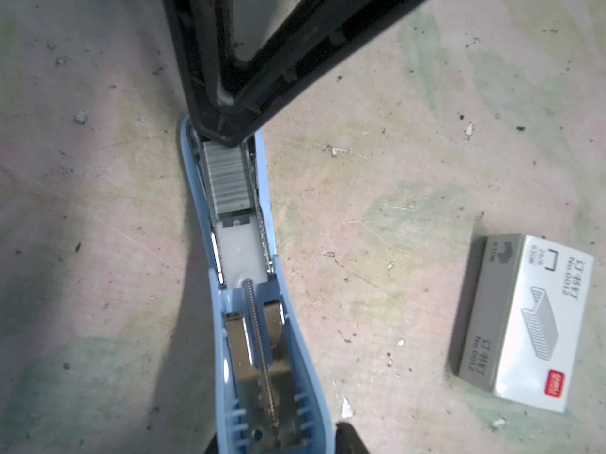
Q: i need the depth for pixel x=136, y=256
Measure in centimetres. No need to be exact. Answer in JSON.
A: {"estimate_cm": 11}
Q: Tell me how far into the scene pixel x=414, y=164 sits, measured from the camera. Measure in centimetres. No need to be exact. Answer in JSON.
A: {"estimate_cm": 13}
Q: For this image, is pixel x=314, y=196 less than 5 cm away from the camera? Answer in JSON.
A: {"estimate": false}
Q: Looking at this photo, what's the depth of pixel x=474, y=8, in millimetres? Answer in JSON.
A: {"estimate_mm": 144}
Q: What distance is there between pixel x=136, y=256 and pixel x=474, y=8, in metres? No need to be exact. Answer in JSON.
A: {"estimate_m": 0.16}
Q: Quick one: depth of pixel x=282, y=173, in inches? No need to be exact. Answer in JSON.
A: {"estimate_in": 5}
